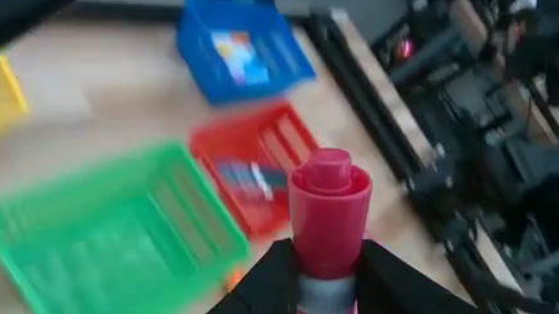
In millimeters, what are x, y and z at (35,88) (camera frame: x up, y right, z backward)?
(56, -199, -351)

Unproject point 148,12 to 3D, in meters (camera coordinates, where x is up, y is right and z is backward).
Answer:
(0.154, -0.140, -0.464)

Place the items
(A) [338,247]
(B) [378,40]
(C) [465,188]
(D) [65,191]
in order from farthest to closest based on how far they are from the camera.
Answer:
(B) [378,40], (C) [465,188], (D) [65,191], (A) [338,247]

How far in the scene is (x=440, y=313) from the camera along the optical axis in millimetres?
65

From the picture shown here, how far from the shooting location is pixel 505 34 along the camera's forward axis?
403mm

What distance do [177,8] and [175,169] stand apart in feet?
0.771

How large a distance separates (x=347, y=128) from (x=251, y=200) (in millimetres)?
261

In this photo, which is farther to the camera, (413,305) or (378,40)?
(378,40)

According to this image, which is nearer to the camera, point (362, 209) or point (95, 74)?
point (362, 209)

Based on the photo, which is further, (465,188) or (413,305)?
(465,188)

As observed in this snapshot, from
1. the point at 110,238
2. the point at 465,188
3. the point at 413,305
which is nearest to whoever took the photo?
the point at 413,305

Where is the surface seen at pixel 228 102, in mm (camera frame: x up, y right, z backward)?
(61, -57, -482)

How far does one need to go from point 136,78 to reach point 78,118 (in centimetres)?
8.3

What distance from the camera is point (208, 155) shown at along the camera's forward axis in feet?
1.373

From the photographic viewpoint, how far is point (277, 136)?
1.569 feet

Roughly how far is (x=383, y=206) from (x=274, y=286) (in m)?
0.539

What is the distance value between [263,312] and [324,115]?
1.829 ft

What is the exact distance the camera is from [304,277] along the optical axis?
0.095 metres

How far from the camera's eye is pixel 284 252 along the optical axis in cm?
9.4

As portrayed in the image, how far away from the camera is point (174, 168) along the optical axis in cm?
34.5

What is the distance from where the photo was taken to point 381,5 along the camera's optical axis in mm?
3741

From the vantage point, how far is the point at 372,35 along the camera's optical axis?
3.290m

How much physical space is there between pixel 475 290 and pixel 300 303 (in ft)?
2.033
